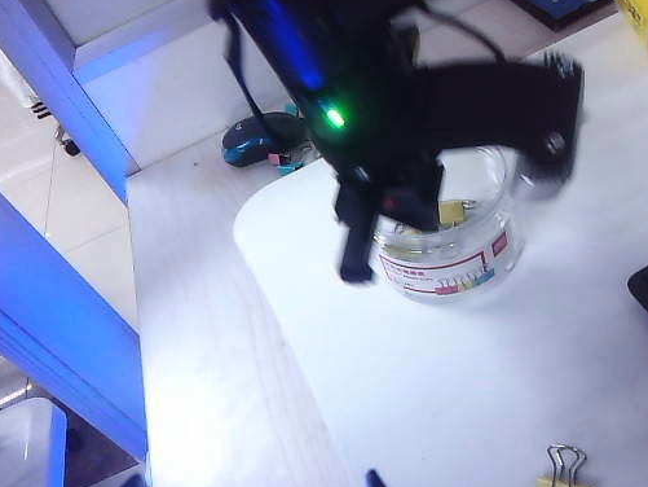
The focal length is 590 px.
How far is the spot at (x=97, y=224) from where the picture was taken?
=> I'd say 205.6 cm.
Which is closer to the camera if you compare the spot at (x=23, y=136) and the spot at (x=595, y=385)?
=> That's the spot at (x=595, y=385).
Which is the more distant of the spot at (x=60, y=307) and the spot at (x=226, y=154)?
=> Probably the spot at (x=60, y=307).
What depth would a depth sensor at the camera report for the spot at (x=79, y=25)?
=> It's roughly 63.9 cm from the lens.
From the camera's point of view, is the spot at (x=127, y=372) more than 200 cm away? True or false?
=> False
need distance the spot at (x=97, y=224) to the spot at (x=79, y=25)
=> Around 152.2 cm, point to point.
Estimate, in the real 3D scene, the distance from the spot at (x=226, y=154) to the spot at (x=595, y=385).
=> 47.0 cm or so.
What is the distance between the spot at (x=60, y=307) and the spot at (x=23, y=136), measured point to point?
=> 226.2 cm or so.
